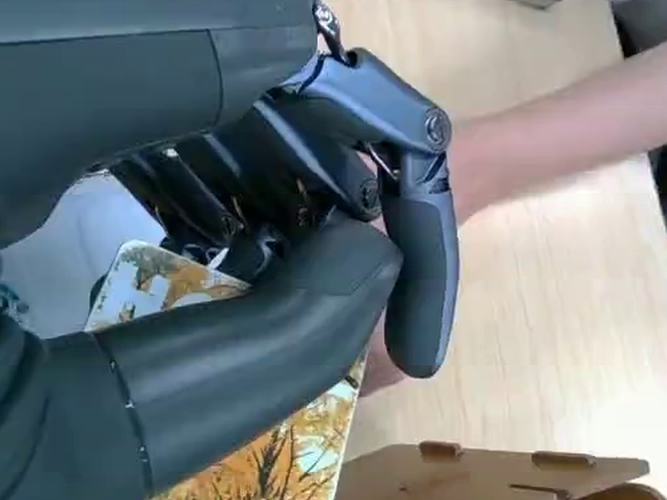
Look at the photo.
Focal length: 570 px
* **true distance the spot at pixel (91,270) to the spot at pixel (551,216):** 294 mm
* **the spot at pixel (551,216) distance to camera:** 387 mm
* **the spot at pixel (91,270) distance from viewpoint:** 222 mm
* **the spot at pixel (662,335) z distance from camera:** 430 mm
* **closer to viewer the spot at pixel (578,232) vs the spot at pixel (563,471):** the spot at pixel (563,471)
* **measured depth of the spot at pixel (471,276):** 331 mm
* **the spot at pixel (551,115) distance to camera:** 310 mm
